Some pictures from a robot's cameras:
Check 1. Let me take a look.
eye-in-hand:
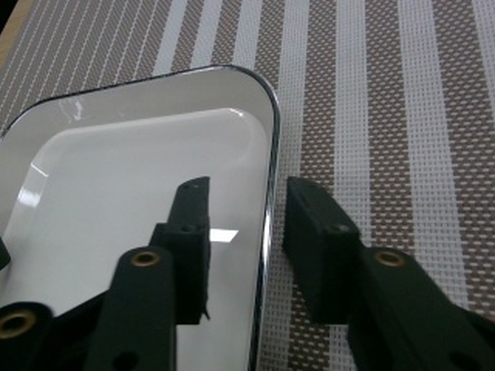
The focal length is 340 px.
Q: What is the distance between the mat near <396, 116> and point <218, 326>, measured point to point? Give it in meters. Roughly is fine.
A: Best guess: 0.09 meters.
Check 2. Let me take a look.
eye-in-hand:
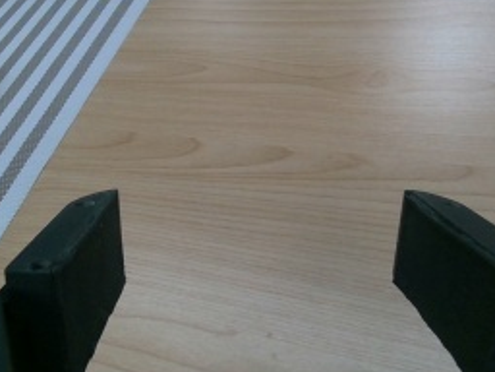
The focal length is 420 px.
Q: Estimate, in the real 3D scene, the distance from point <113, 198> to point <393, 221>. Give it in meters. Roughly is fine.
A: My estimate is 0.13 meters.
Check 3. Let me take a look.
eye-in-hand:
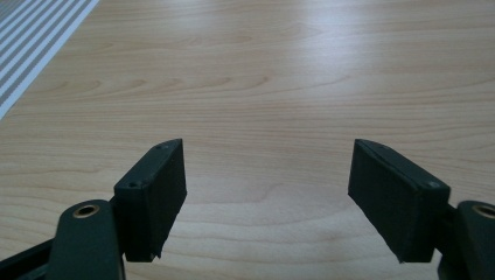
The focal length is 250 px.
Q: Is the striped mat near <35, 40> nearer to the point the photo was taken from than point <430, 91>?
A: no
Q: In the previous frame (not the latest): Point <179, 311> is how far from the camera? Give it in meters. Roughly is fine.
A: Somewhere near 0.18 meters.
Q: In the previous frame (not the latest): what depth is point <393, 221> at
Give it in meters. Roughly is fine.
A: 0.19 meters.
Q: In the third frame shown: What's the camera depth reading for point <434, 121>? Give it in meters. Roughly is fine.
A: Roughly 0.17 meters from the viewpoint.
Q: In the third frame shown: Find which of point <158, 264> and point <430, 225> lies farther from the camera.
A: Point <158, 264> is the more distant one.
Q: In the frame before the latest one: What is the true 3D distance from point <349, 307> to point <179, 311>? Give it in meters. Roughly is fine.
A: My estimate is 0.07 meters.
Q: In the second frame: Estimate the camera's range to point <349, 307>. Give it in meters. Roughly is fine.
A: It's about 0.17 meters away.
